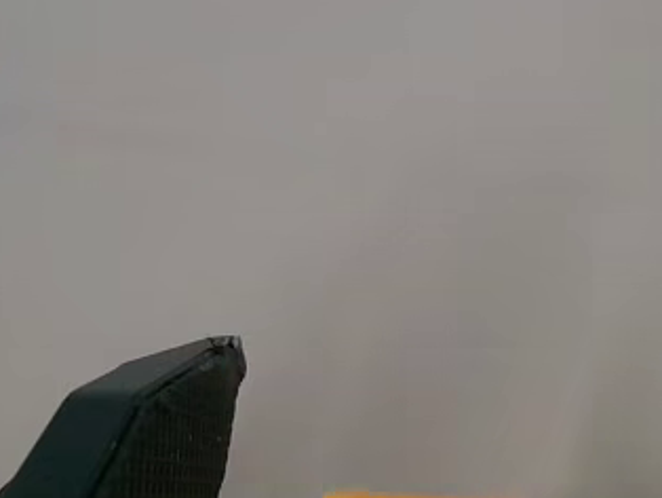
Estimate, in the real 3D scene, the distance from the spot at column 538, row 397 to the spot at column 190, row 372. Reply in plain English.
That's roughly 4.7 inches.

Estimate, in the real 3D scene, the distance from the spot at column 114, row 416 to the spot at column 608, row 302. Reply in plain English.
That's roughly 6.5 inches.

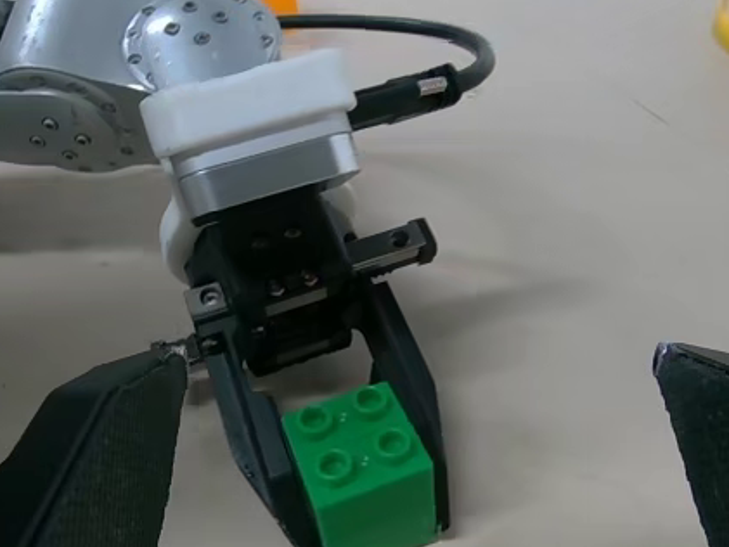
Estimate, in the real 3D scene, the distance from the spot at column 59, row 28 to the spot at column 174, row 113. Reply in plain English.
That's roughly 4.0 inches.

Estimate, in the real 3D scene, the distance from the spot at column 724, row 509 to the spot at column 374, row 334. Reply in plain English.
That's roughly 5.2 inches.

